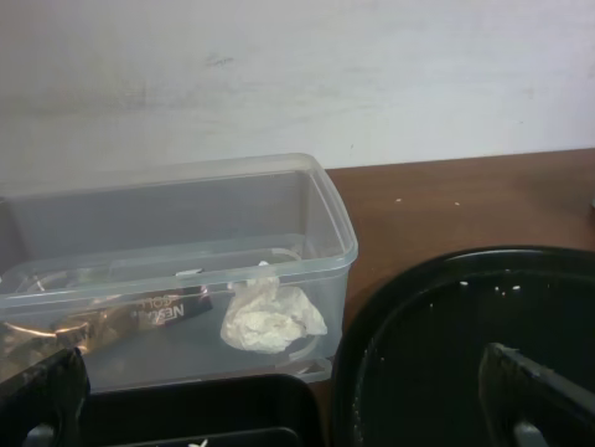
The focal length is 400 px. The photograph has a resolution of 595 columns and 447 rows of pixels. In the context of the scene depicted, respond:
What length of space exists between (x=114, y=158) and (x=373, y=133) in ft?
1.339

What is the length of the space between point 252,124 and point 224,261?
0.858 ft

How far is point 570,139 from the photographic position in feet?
2.204

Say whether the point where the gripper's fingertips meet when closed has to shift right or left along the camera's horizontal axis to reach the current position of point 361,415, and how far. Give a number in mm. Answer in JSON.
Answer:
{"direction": "right", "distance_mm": 47}

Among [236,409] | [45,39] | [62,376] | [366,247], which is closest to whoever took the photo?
[62,376]

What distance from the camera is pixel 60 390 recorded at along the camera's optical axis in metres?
0.082

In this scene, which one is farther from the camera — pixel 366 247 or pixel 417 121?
pixel 417 121

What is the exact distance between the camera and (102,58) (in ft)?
1.795

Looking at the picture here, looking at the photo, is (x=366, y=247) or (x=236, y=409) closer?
(x=236, y=409)

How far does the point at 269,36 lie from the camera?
1.813 feet

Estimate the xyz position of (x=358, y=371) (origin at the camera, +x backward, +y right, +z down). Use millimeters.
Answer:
(-297, 45, 109)

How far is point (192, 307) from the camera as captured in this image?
25.9 centimetres

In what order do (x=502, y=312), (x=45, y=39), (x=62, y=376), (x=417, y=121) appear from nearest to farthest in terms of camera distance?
(x=62, y=376), (x=502, y=312), (x=45, y=39), (x=417, y=121)

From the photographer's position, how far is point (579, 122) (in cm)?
65.7

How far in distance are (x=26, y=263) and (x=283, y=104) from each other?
393 mm

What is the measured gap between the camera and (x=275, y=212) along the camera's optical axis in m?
0.431

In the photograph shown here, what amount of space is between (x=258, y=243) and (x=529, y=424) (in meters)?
0.382

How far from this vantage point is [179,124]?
0.603 meters

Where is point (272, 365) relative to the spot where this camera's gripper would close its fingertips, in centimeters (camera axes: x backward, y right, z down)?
(-20.1, -1.5, 7.0)

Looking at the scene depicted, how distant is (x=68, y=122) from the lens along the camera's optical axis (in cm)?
58.7

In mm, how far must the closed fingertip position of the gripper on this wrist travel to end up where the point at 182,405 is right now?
193

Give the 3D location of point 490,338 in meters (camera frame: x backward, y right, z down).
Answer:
(-0.327, 0.155, 0.092)

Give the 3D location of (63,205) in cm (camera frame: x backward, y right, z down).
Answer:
(-40.3, -24.0, -1.9)

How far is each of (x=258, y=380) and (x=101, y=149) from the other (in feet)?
1.645

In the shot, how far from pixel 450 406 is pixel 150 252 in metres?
0.330

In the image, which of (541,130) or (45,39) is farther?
(541,130)

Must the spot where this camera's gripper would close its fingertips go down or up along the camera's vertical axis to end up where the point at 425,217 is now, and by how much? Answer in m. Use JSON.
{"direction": "up", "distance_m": 0.041}
